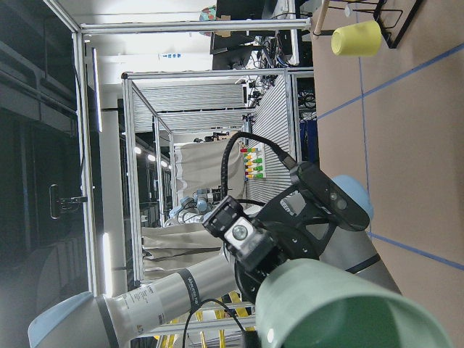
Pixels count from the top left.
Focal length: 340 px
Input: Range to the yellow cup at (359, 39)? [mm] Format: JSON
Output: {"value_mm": 710}
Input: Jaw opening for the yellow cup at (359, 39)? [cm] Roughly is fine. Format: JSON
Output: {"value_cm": 7}
